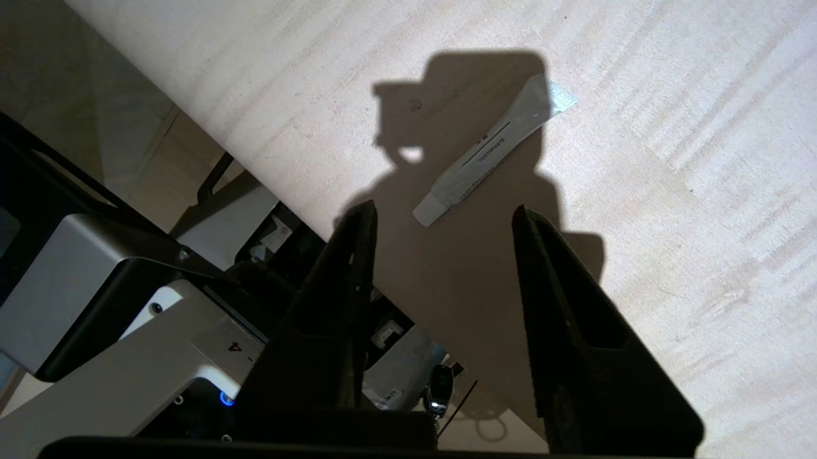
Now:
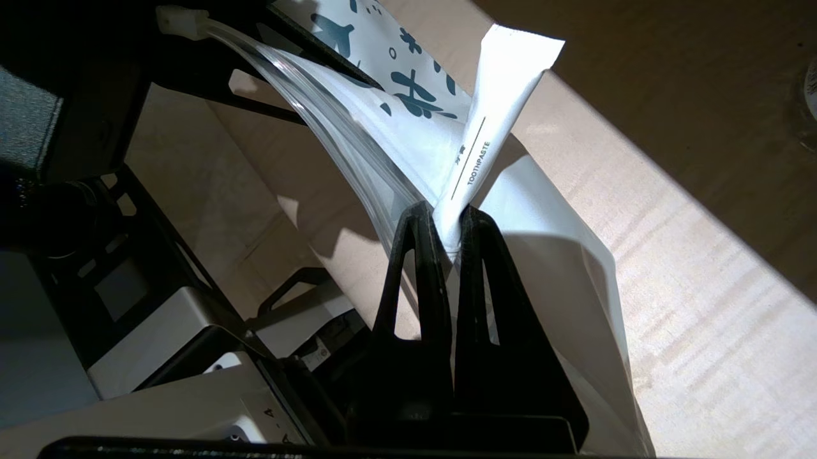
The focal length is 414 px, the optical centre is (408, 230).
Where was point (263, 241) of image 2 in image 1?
[181, 111]
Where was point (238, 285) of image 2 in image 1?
[167, 166]
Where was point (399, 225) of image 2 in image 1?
on the gripper
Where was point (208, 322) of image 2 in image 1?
[121, 256]
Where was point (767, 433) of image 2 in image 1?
out of view
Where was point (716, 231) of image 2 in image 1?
out of view
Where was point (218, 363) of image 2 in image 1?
[154, 302]
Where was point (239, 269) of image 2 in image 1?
[162, 149]
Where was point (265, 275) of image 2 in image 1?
[195, 150]
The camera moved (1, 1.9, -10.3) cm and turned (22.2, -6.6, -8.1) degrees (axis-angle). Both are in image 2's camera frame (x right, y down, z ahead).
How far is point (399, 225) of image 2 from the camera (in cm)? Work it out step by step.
In image 1: it moves with the camera, so can't triangulate
Depth by eye ≈ 10.8 cm
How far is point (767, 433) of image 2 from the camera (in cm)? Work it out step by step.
In image 1: out of view, so can't triangulate
Depth by eye ≈ 21.3 cm
